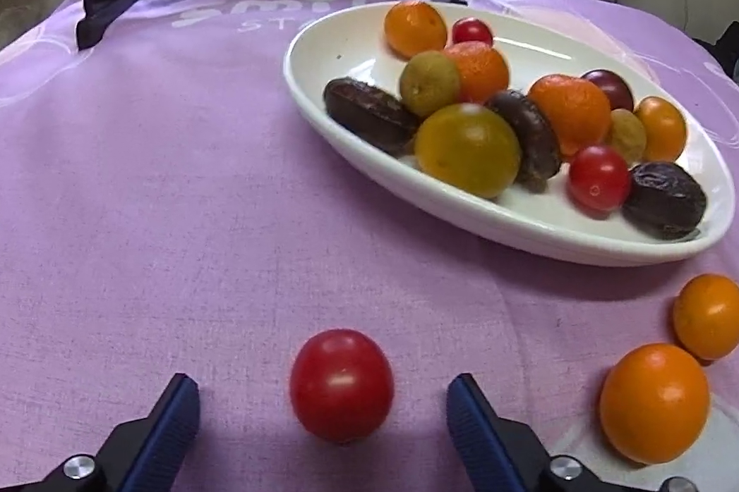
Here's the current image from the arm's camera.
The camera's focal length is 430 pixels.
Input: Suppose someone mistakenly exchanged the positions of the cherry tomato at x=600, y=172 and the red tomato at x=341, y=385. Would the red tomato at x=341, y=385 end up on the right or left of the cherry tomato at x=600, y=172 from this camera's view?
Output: right
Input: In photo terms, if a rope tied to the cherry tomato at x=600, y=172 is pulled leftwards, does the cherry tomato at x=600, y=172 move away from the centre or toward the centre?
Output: toward the centre
